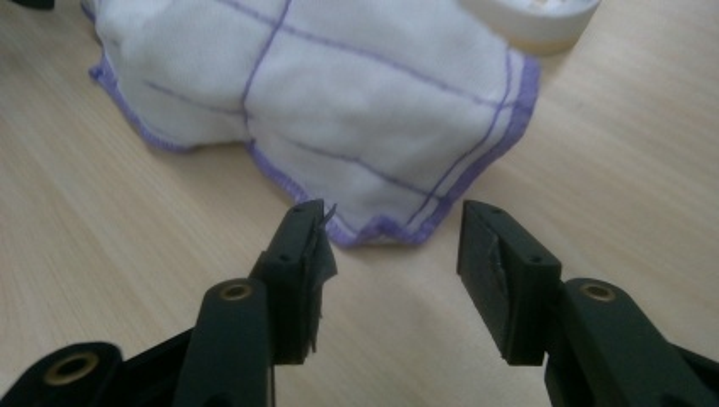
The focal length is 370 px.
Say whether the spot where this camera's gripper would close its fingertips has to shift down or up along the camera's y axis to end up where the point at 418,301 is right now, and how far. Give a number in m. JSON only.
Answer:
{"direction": "down", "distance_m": 0.032}

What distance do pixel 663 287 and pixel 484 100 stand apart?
0.106 m

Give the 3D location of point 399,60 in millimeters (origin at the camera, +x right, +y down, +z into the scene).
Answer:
(14, -49, 127)

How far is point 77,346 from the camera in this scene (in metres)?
0.057

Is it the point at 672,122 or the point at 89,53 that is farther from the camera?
the point at 89,53

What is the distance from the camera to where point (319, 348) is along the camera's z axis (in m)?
0.139

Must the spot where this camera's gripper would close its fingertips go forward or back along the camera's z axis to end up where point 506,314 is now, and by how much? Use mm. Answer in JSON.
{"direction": "back", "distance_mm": 37}

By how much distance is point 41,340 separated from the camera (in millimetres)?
143

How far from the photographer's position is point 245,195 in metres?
0.169

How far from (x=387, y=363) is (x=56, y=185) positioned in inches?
6.84

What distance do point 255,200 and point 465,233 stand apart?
10.4cm

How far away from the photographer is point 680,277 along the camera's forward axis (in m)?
0.146

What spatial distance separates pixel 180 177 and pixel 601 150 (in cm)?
20.1

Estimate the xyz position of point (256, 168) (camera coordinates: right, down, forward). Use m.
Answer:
(-0.048, -0.016, 0.176)

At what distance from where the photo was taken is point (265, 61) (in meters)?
0.138

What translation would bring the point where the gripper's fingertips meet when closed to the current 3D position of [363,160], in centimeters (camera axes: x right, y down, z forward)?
(-0.7, -2.3, 2.9)

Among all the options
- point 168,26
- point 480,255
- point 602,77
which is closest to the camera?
point 480,255

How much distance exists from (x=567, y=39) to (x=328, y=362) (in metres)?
0.202

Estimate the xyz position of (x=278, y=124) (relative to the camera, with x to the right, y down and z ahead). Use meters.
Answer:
(-0.031, -0.031, 0.145)

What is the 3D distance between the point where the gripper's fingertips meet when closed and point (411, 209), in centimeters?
4.1

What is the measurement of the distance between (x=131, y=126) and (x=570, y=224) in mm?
218

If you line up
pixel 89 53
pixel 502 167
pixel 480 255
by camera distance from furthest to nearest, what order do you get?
1. pixel 89 53
2. pixel 502 167
3. pixel 480 255

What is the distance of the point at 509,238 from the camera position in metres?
0.079

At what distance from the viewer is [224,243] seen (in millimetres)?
159

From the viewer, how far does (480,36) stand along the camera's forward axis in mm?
128

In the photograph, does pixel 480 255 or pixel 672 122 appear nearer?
pixel 480 255

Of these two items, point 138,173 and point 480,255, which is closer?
point 480,255
